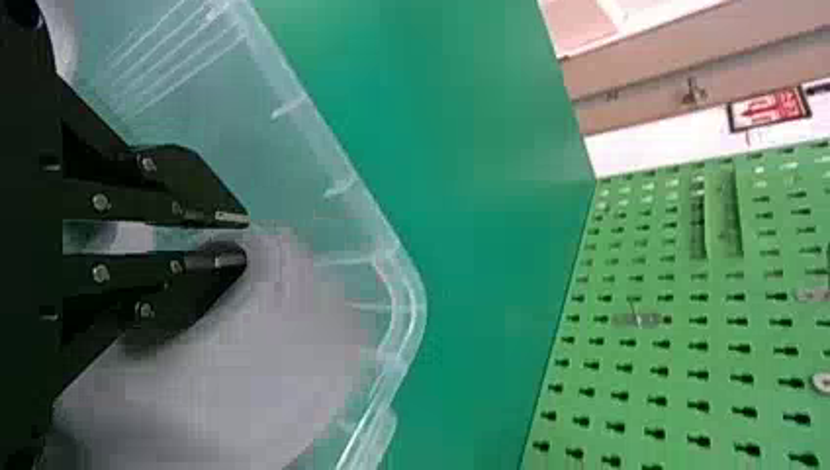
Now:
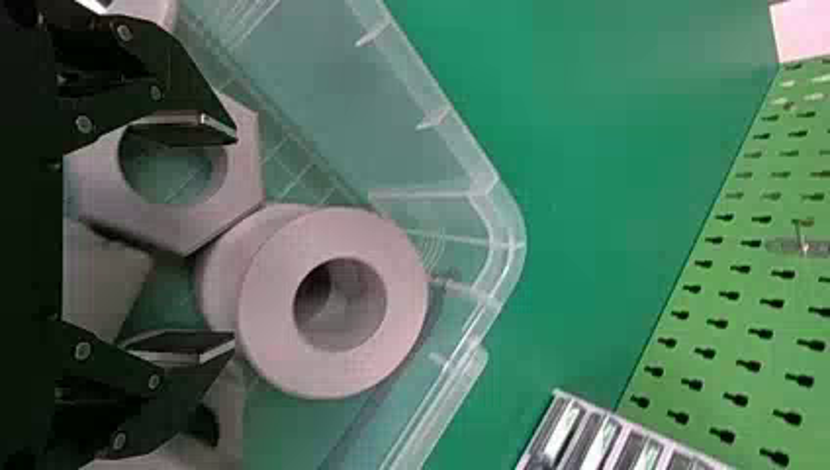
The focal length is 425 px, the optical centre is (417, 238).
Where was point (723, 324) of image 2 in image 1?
[591, 392]
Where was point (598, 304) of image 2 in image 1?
[485, 382]
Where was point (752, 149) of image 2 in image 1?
[589, 243]
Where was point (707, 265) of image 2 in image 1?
[571, 341]
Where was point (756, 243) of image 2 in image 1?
[605, 319]
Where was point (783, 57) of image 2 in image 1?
[598, 173]
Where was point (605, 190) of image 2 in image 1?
[482, 274]
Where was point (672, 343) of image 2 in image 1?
[553, 416]
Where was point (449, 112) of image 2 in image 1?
[355, 182]
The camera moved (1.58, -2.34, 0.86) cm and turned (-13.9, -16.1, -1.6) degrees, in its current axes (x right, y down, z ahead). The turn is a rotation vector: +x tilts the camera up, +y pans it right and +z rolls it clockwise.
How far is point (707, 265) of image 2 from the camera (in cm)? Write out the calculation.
Same point in image 1: (571, 341)
Lens distortion: small
With the camera's turn undone = (571, 341) rotated by (13.9, 16.1, 1.6) degrees = (716, 250)
Parallax in y = 250 - 265 = -15 px
Pixels from centre = 250 - 238 = 12 px
Depth = (focal length · move down - pixels from centre · move ahead) / parallax = (425 · (-2.34) - 12 · 0.86) / (-15) = (-994.5 - 10.32) / (-15) = -1004.82 / (-15) = 67.0 cm
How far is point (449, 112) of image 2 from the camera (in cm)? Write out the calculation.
Same point in image 1: (355, 182)
Lens distortion: small
With the camera's turn undone = (355, 182) rotated by (13.9, 16.1, 1.6) degrees = (479, 71)
Parallax in y = 71 - 112 = -41 px
Pixels from centre = 71 - 238 = -167 px
Depth = (focal length · move down - pixels from centre · move ahead) / parallax = (425 · (-2.34) - (-167) · 0.86) / (-41) = (-994.5 - (-143.62)) / (-41) = -850.88 / (-41) = 20.8 cm
